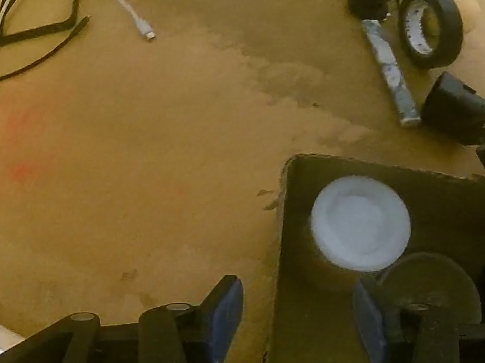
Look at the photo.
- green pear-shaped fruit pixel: Not in frame.
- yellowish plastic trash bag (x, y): Yellowish plastic trash bag not found.
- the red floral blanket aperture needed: No red floral blanket in view.
